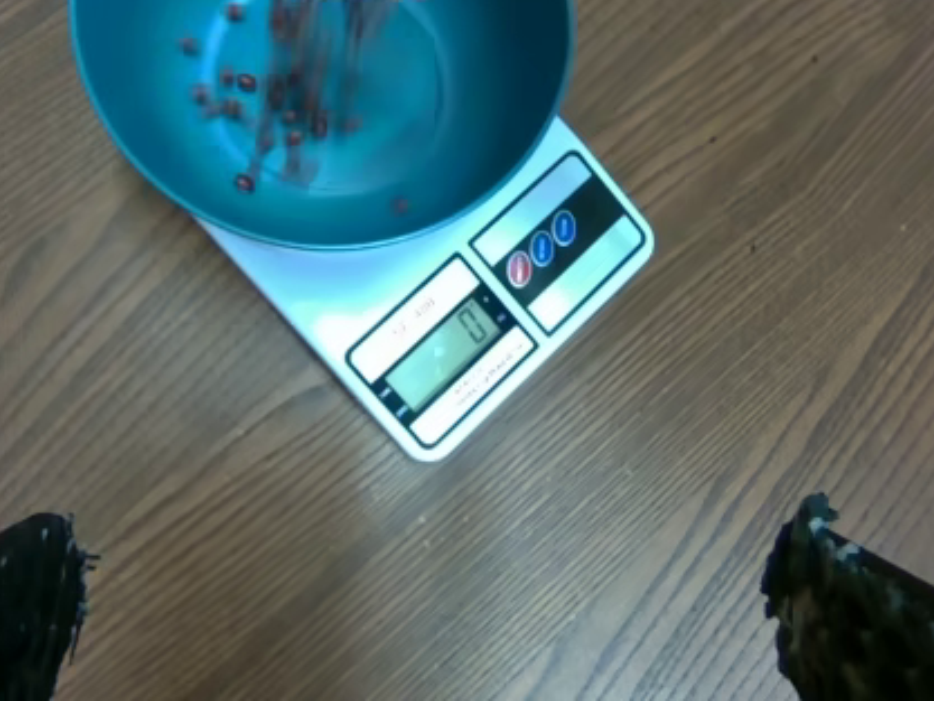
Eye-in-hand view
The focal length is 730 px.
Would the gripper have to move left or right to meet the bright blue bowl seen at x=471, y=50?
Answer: right
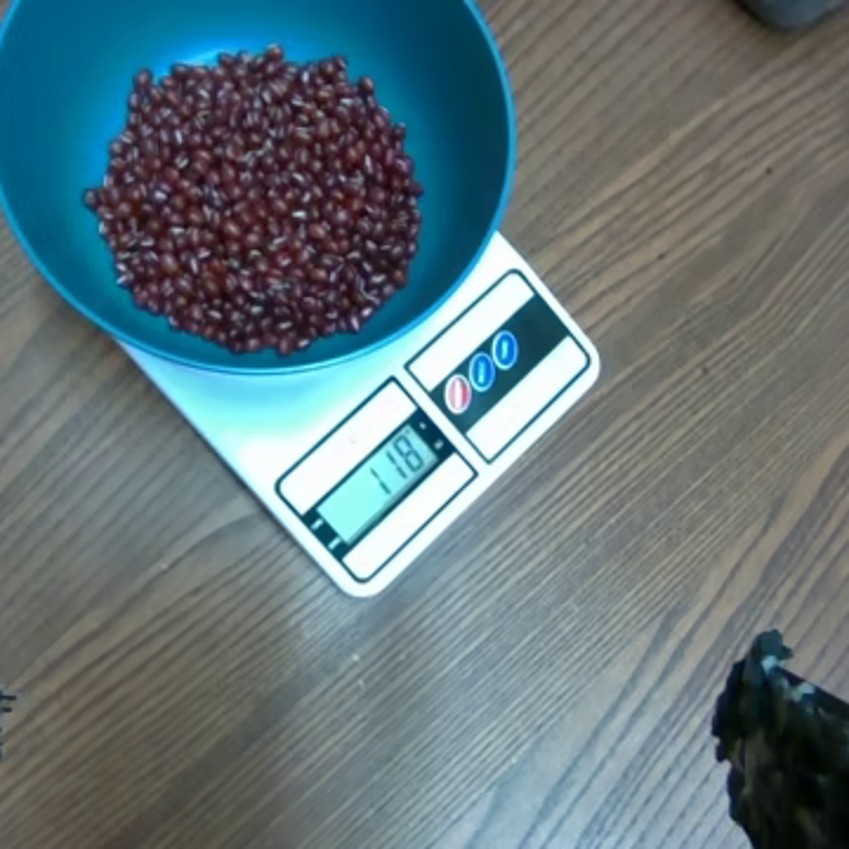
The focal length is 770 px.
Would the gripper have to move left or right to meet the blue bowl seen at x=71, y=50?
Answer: left
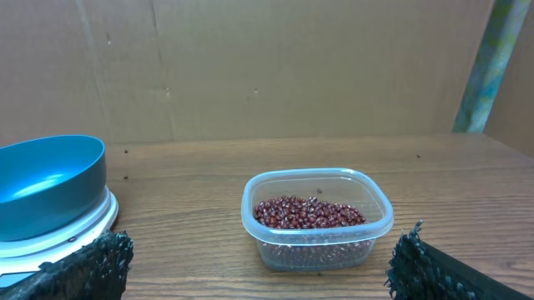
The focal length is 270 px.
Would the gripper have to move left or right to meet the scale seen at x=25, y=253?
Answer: left
